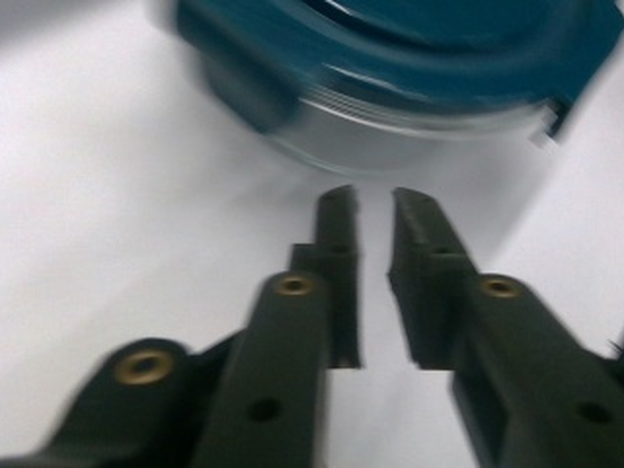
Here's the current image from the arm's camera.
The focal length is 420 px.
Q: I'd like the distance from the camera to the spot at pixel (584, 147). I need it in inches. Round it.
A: 8 in
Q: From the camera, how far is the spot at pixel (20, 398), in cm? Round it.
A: 13 cm
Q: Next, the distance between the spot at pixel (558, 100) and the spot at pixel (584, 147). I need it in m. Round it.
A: 0.11 m
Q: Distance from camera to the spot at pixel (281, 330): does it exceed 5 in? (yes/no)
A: No
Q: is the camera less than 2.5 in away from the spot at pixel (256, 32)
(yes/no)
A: No
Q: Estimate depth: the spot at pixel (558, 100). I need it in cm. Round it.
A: 12 cm
